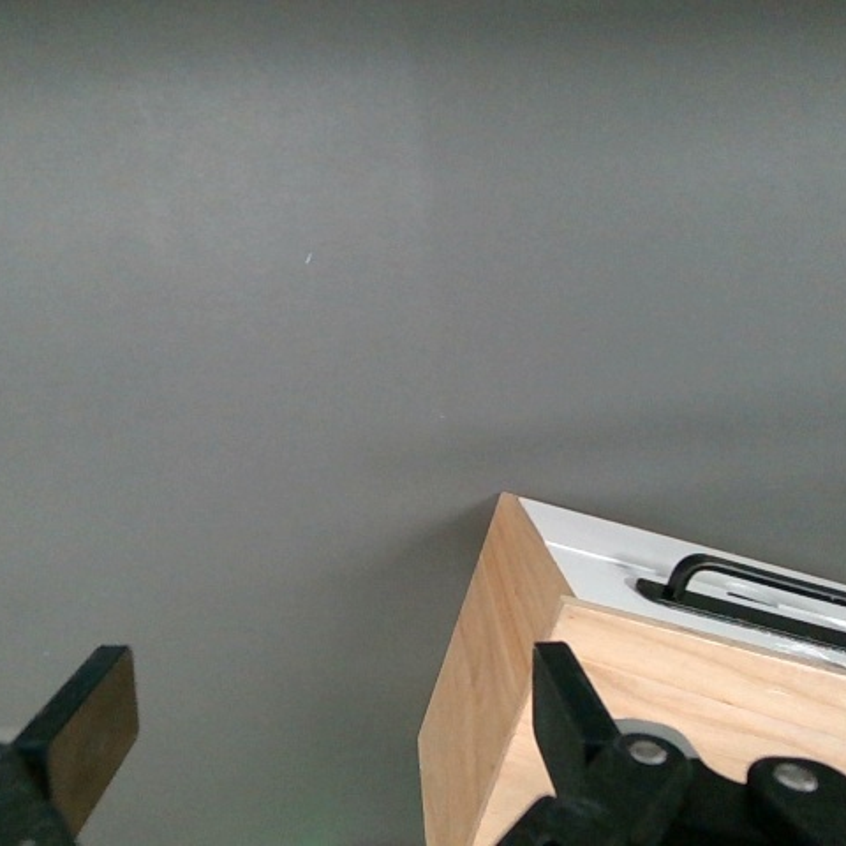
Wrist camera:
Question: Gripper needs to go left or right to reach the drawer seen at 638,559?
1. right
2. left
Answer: 1

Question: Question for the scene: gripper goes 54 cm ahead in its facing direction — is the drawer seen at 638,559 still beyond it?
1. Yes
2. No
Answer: 2

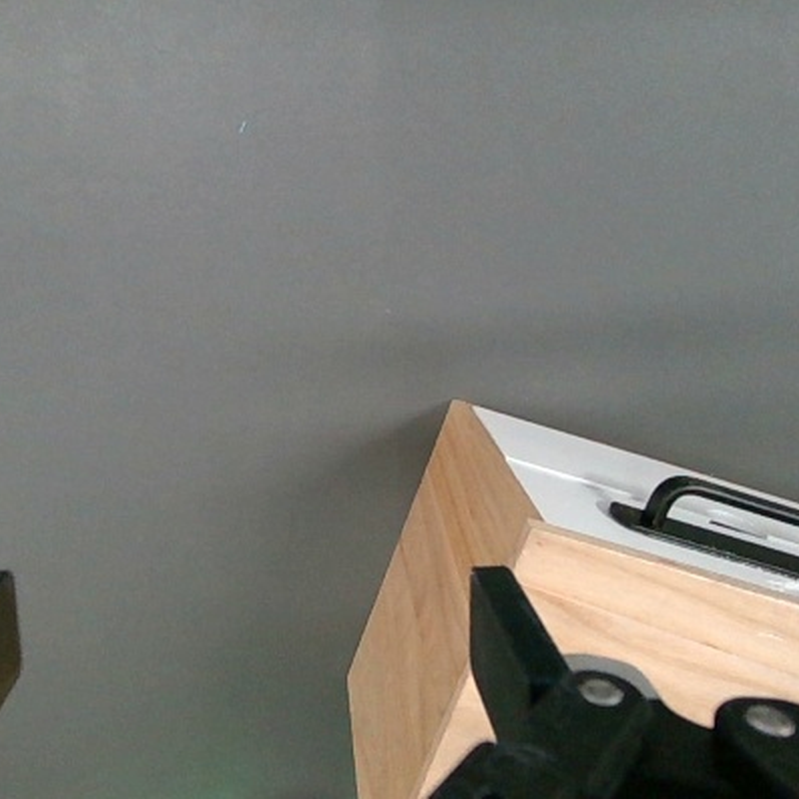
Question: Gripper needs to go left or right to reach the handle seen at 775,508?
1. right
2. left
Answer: 1

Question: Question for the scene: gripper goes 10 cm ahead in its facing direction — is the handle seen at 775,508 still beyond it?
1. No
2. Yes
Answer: 2

